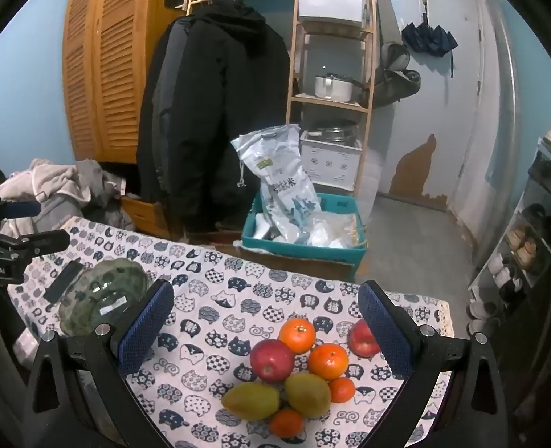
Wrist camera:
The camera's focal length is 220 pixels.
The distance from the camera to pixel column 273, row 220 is 67 centimetres.
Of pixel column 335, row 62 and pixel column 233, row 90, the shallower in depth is pixel column 233, row 90.
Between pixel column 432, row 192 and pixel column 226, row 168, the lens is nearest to pixel column 226, row 168.
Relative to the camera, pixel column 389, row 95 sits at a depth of 66 centimetres.
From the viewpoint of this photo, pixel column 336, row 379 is 28 centimetres away.
